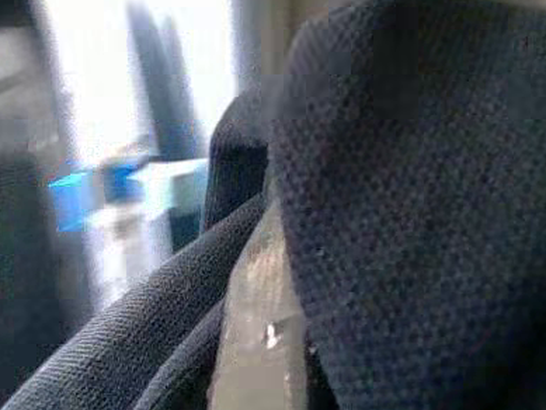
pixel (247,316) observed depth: 6.9 cm
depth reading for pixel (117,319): 8.7 cm
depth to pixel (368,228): 5.6 cm
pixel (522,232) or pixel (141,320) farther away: pixel (141,320)
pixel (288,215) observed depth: 6.1 cm
